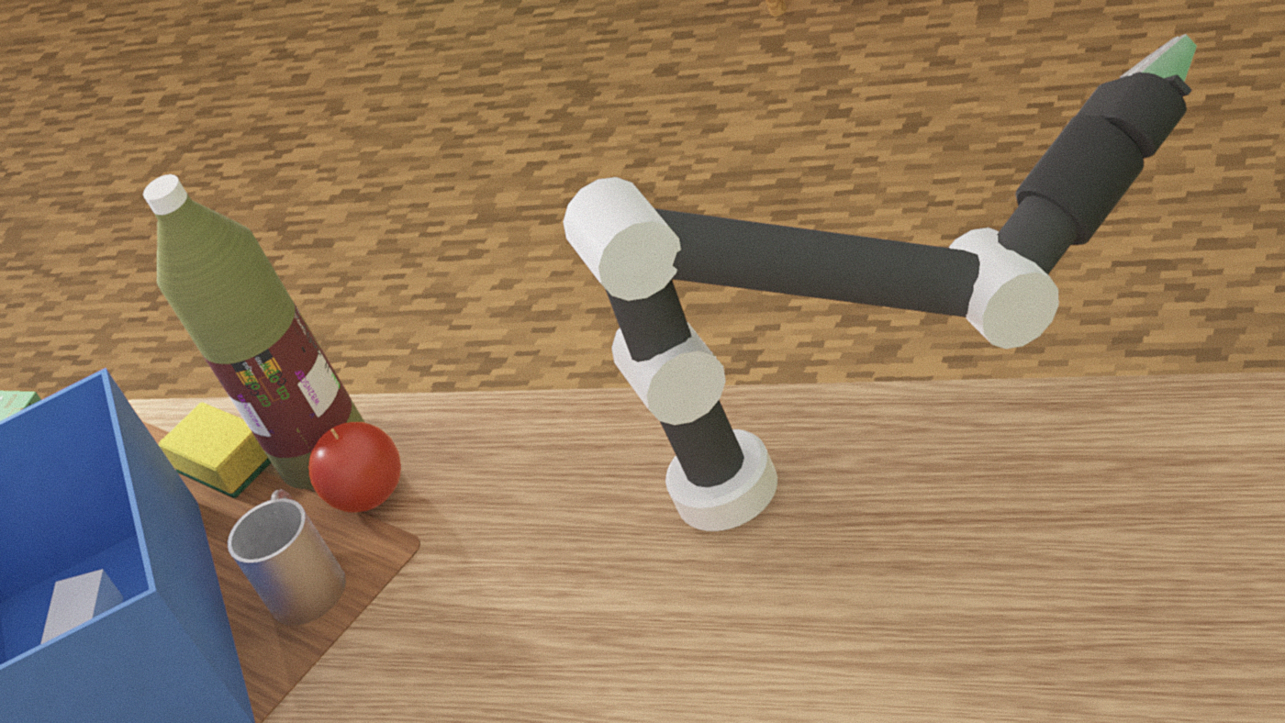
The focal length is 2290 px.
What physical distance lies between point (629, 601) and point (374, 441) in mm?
285

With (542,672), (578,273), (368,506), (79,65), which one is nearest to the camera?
(542,672)

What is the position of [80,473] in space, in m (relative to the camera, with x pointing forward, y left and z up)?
(1.969, 0.484, -0.097)

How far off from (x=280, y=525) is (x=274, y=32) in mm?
2542

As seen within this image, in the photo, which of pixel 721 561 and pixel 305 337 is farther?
pixel 305 337

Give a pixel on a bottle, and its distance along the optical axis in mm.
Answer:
[247,329], 1873 mm

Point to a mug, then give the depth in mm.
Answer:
(286,561), 1824 mm

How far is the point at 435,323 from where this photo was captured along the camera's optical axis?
3.451 m

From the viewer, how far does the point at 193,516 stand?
6.487 ft

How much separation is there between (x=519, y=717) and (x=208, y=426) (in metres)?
0.487

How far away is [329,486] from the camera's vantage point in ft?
6.240

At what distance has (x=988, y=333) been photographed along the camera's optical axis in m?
1.655

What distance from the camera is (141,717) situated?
5.752 ft

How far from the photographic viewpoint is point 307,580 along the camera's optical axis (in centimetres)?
184.3

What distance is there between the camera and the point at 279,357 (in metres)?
1.901

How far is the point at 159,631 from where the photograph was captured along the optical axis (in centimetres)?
171.3

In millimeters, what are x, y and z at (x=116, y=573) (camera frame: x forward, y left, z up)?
(1993, 459, -185)

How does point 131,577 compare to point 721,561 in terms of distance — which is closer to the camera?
point 721,561

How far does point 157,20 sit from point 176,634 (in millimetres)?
2956
